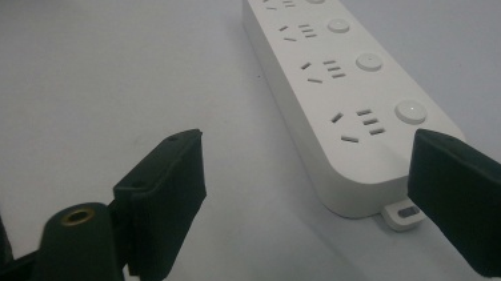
Operator: Estimate the distance from the camera to the round white button at (411, 111). [m] A rough figure will do. Number only.
Robot: 0.14
